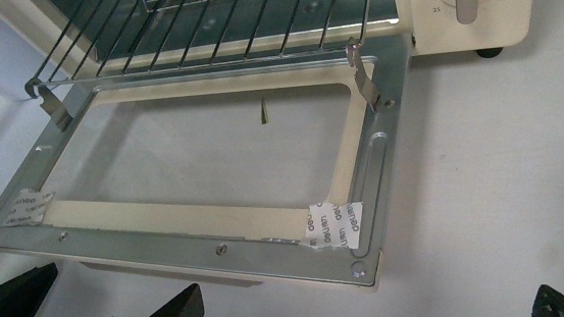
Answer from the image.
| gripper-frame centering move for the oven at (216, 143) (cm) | 9.3 left, 4.7 down |
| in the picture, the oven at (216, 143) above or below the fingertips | above |
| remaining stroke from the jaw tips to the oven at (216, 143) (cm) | 21.8 |
